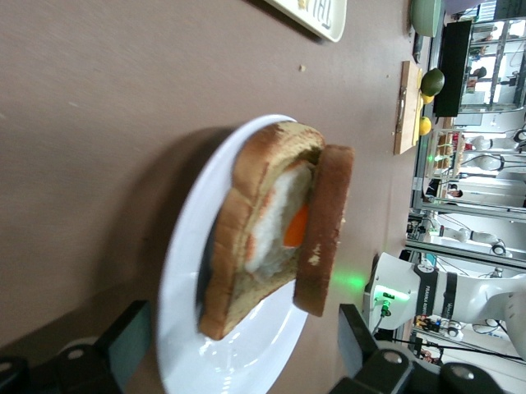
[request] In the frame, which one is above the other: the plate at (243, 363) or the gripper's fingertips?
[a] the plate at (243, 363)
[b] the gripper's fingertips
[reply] b
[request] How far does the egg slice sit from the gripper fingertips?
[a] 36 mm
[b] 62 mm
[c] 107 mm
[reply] b
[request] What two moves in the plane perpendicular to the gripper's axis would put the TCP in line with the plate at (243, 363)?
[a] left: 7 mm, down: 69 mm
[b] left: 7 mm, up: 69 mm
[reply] a
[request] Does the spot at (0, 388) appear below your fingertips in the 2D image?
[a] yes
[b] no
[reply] a
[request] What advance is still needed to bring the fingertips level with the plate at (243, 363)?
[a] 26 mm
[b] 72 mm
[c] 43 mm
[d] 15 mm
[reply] b
